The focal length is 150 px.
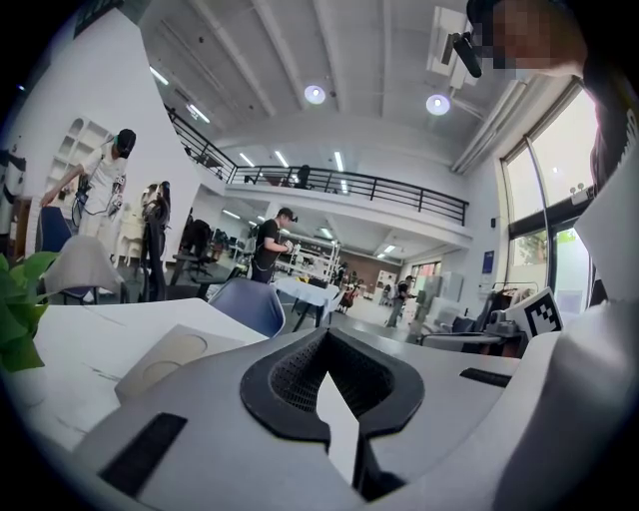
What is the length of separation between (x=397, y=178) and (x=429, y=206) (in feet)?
3.627

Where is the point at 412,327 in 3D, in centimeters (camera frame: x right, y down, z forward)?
(254.5, 205.0, 363.0)

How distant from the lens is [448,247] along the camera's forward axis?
3.569m

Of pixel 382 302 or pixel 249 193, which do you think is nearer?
pixel 249 193

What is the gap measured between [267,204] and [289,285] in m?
3.394

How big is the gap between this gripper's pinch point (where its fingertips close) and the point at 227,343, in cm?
32.9

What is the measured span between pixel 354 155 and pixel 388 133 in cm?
127.3

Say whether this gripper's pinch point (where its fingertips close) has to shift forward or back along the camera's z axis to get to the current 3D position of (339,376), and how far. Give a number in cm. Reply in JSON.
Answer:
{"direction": "back", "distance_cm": 2.9}

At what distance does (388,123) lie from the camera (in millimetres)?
3440

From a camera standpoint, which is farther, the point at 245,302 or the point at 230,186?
the point at 230,186

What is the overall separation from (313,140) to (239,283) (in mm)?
5111

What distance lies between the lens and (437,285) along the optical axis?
10.767ft

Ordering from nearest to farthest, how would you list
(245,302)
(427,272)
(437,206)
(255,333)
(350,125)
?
(255,333) → (245,302) → (437,206) → (350,125) → (427,272)

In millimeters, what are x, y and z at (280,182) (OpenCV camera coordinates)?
(-1176, -2047, 3912)

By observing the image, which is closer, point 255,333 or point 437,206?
point 255,333

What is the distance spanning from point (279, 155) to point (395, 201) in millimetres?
4690

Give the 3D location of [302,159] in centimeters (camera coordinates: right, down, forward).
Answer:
(-78.5, -376.7, 531.9)

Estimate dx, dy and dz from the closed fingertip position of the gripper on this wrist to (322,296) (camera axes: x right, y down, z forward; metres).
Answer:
(0.002, 0.371, 1.383)

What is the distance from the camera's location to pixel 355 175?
361.7cm

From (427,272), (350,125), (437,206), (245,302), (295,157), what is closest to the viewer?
(245,302)

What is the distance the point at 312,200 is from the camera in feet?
11.688

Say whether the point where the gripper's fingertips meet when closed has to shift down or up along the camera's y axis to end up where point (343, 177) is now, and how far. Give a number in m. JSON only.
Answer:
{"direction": "up", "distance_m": 2.165}

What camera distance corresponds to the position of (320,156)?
4998 mm

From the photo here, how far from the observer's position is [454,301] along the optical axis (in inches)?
108.91

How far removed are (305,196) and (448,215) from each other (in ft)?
12.091

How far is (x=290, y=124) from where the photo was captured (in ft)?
13.432

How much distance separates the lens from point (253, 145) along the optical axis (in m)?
4.658
